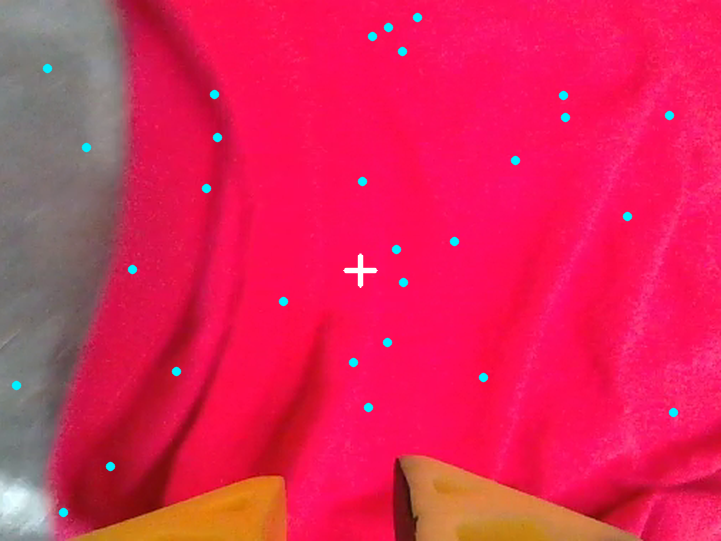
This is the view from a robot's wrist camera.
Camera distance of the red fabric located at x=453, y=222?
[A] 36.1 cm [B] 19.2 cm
[B] 19.2 cm
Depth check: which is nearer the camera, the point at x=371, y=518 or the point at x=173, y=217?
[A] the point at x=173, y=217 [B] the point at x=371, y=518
[A] the point at x=173, y=217
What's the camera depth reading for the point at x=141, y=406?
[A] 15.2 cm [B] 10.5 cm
[A] 15.2 cm
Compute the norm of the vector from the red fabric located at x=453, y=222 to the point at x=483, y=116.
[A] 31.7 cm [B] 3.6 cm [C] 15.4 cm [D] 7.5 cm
[B] 3.6 cm
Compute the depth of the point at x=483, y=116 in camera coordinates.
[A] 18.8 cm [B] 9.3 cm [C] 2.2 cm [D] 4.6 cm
[A] 18.8 cm
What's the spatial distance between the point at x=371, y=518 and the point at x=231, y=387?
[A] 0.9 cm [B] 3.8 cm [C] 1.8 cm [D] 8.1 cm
[D] 8.1 cm
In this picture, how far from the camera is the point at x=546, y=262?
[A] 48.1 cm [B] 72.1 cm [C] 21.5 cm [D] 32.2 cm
[C] 21.5 cm
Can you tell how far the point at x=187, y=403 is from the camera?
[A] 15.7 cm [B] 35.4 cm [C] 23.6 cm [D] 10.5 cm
[A] 15.7 cm
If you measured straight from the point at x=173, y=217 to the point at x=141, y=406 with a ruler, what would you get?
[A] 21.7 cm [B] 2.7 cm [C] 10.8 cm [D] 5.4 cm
[D] 5.4 cm
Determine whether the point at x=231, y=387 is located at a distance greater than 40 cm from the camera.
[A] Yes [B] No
[B] No
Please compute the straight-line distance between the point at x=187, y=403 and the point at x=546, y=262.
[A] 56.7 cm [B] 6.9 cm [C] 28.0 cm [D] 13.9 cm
[D] 13.9 cm
